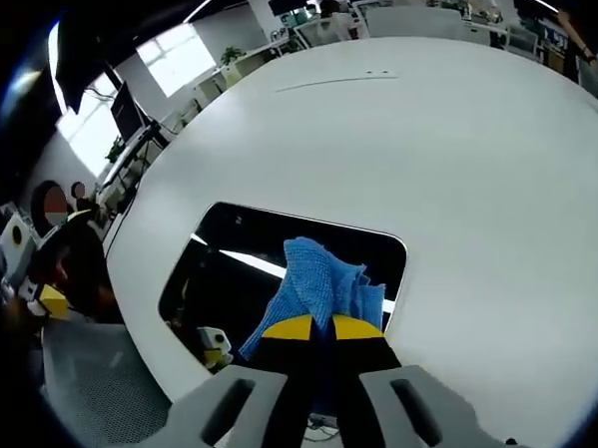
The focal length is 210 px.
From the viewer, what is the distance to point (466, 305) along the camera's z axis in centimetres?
9.7

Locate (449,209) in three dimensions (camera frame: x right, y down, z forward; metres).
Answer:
(0.121, -0.012, 0.138)

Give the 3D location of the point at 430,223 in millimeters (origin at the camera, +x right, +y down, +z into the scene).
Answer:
(101, -1, 139)

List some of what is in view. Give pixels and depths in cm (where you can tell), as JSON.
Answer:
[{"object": "blue cleaning cloth", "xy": [320, 284], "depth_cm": 10.9}, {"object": "dark rectangular mirror", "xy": [240, 269]}, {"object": "person", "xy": [70, 258]}]

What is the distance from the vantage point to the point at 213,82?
3.55 metres

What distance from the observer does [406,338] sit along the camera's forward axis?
10.4 cm

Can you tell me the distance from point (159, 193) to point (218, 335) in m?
0.38

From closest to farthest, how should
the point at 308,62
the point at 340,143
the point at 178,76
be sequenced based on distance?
the point at 340,143 < the point at 308,62 < the point at 178,76

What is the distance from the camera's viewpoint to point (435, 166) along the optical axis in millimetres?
164

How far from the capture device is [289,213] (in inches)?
7.85

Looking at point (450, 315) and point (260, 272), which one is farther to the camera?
point (260, 272)

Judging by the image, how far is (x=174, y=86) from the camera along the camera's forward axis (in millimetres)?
3260

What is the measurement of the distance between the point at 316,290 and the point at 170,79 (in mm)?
5212

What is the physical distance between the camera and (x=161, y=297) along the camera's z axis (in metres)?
0.20

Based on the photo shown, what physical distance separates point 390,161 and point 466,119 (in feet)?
0.47

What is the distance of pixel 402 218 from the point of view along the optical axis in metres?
0.15

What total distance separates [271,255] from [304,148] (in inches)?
5.92

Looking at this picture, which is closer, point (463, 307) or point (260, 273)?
point (463, 307)
